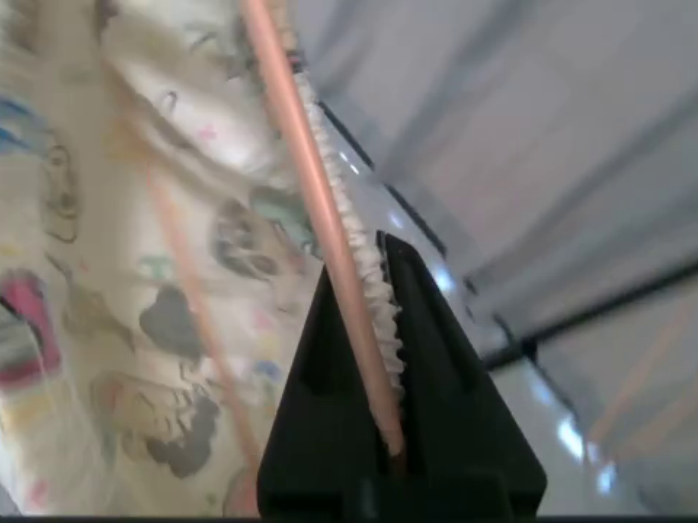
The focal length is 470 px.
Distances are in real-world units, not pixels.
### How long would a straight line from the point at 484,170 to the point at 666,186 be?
465 millimetres

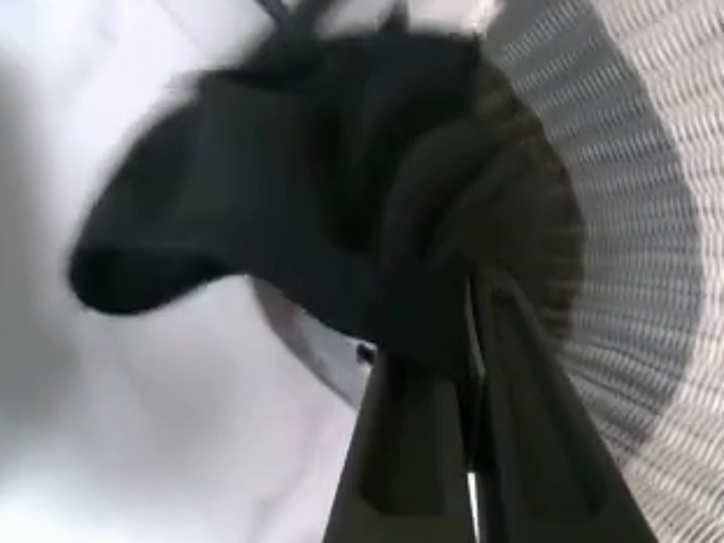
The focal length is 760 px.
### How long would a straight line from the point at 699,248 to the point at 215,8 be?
516 millimetres

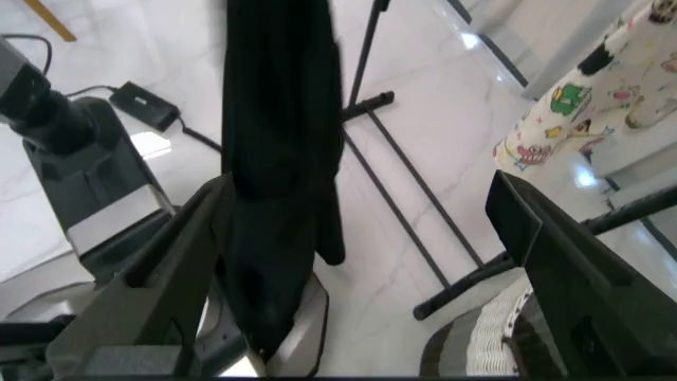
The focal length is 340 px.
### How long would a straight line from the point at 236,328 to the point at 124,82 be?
1099 millimetres

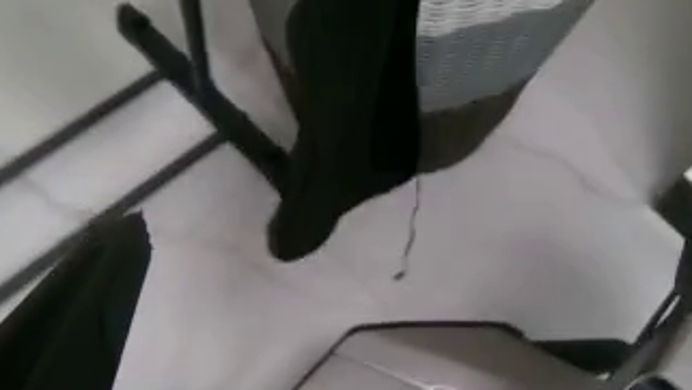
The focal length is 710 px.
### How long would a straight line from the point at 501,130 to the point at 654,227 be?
266 millimetres

